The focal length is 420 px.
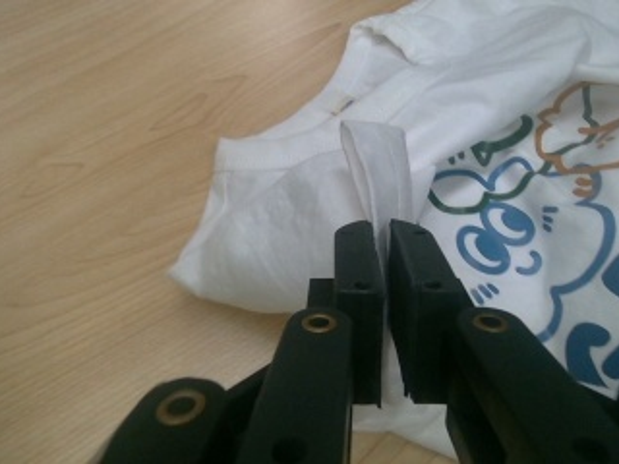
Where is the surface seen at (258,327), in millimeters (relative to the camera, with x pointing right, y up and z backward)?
(-21, -40, -178)

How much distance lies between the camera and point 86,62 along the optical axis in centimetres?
25.7

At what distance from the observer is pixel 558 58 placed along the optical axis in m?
0.20

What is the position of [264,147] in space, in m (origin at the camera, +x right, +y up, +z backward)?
(-0.022, 0.042, -0.211)

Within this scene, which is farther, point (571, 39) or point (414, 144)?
point (571, 39)

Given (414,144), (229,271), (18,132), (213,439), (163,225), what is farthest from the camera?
(18,132)

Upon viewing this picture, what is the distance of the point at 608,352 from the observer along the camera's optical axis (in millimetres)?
151

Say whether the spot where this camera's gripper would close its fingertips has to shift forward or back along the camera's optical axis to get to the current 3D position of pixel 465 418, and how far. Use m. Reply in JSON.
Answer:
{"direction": "back", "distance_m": 0.045}

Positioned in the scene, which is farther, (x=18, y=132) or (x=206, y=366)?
(x=18, y=132)

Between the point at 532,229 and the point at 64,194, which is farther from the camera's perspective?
the point at 64,194

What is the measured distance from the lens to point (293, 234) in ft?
0.48

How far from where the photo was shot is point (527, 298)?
0.545 feet

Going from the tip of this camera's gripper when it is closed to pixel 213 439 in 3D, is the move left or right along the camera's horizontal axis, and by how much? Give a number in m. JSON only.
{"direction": "left", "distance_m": 0.029}

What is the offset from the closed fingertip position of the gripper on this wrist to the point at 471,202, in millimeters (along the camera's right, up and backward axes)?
(58, 22, -79)

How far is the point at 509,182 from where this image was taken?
0.20 metres

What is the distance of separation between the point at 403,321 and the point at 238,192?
0.442 ft

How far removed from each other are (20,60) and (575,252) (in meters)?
0.32

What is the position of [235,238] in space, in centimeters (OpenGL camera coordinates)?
(-2.7, -0.3, -15.6)

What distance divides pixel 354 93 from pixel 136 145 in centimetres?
12.0

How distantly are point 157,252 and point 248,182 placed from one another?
0.05 meters

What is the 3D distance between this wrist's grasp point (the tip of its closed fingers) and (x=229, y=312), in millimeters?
90

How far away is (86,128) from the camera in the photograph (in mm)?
233

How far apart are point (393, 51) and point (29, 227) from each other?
213 millimetres

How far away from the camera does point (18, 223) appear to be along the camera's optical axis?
8.18 inches

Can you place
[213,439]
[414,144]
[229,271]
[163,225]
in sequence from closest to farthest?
[213,439], [229,271], [414,144], [163,225]

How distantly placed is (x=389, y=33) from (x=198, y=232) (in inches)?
6.40

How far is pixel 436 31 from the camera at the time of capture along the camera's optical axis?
24.5 cm
